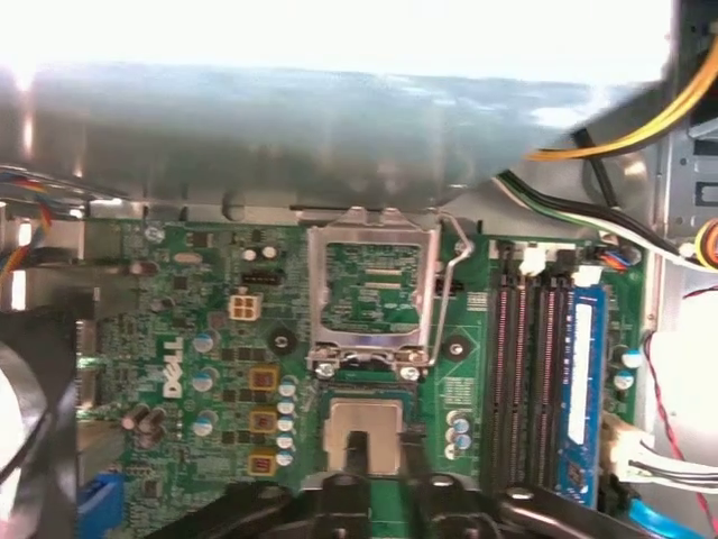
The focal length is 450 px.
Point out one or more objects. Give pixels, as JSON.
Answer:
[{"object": "bent wire lever", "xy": [445, 289]}]

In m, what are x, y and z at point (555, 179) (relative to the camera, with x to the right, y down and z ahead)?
(0.089, -0.043, 0.199)

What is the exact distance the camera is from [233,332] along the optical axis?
0.191 metres

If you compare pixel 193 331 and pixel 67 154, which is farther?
pixel 193 331

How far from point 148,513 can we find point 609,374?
0.686 ft

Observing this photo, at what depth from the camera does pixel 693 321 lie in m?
0.205

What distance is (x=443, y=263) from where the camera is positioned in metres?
0.188

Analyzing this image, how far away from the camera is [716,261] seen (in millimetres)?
169

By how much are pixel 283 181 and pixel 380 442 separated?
0.376ft

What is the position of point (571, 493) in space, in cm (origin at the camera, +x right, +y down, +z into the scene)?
(8.5, 8.6, 17.4)

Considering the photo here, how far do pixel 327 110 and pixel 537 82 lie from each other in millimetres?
28

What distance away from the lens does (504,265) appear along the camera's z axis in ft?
0.611

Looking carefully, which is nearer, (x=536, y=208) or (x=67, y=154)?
(x=67, y=154)

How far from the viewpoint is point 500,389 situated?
0.615ft

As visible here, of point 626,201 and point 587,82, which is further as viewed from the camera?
point 626,201

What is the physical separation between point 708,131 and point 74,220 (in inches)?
10.09

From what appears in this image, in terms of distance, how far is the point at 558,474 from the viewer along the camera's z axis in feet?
0.612

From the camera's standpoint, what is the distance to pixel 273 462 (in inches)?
7.33
